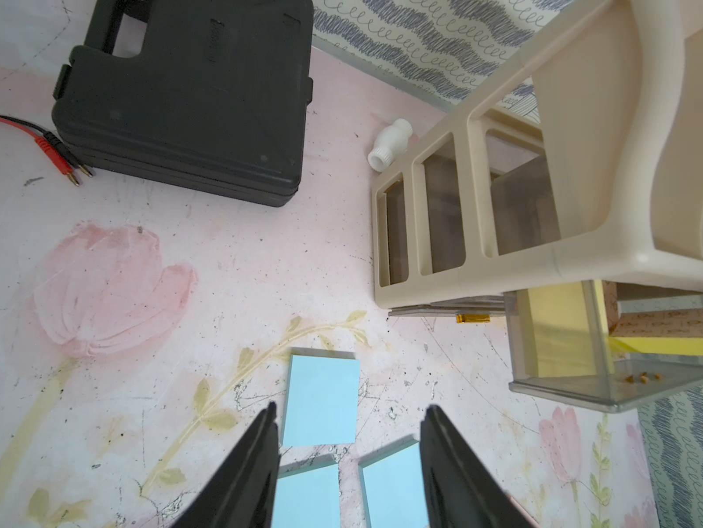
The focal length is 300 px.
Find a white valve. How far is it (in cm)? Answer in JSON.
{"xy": [393, 140], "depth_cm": 38.8}
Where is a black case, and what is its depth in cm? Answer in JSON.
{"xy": [190, 114], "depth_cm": 24.8}
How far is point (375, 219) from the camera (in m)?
0.379
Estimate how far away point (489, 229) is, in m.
0.226
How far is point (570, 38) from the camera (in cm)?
18.7
